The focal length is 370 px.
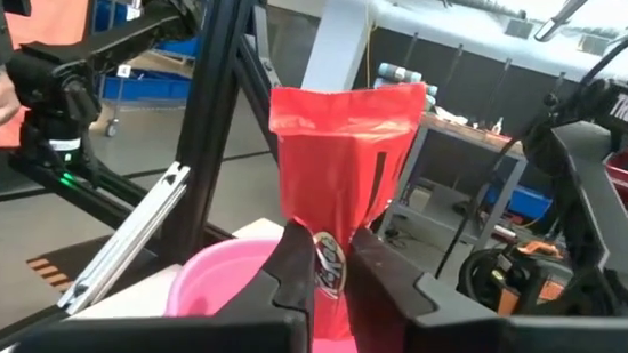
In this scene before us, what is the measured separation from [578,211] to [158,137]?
3.347 m

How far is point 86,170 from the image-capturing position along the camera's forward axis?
1.520 ft

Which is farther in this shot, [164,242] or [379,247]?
[164,242]

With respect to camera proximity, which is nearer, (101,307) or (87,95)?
(101,307)

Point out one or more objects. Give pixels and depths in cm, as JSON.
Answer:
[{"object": "red candy bar", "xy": [347, 187], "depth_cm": 9.4}]

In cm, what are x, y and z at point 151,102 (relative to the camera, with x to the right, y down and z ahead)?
(-156.3, -71.2, 345.5)

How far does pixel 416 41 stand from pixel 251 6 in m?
3.714

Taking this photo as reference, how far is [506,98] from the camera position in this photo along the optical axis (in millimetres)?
3464

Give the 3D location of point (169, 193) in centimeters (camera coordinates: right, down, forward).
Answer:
(-13.4, 1.6, 33.6)

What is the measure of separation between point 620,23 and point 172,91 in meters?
4.111

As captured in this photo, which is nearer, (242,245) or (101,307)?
(242,245)

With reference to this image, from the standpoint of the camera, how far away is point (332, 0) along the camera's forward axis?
13.480 ft

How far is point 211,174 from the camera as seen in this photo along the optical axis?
352 millimetres

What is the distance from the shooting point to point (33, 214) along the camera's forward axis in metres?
1.746

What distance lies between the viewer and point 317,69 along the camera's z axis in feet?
14.108

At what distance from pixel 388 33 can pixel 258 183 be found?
211.5 cm

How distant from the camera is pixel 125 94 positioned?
3.188m

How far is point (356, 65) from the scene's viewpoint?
4197 millimetres
